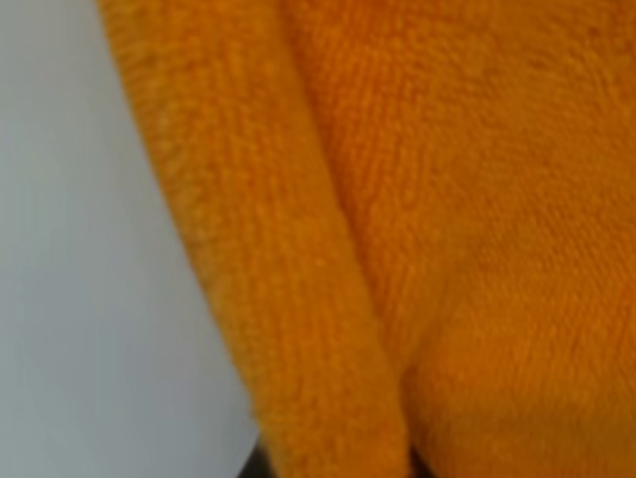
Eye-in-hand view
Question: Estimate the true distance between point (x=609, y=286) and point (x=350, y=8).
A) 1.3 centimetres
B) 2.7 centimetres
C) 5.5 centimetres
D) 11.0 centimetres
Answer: C) 5.5 centimetres

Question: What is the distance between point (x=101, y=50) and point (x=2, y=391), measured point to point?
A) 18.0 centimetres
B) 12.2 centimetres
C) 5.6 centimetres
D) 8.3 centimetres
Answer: C) 5.6 centimetres

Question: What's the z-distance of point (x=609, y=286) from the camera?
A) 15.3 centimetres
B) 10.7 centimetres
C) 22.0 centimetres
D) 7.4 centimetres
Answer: B) 10.7 centimetres

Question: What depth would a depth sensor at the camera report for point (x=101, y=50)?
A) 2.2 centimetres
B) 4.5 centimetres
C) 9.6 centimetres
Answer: C) 9.6 centimetres

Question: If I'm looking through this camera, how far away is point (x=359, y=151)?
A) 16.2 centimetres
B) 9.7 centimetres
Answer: B) 9.7 centimetres

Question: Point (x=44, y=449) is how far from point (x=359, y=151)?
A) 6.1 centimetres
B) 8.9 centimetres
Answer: A) 6.1 centimetres

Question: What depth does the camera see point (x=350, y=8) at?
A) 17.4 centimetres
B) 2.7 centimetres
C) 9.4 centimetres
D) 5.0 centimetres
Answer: C) 9.4 centimetres

